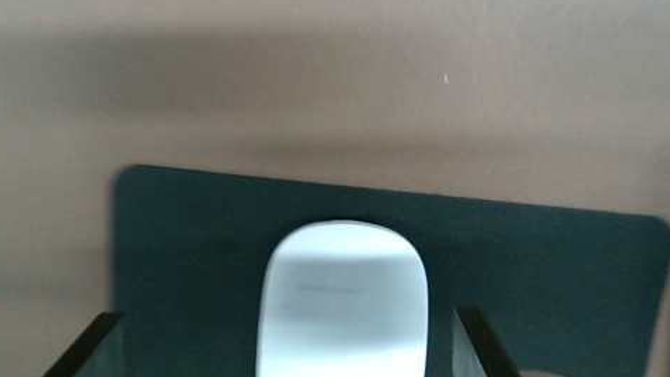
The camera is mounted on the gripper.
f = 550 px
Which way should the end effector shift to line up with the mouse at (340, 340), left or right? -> Right
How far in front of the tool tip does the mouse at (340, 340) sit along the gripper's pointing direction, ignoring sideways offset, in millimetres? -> 25 millimetres
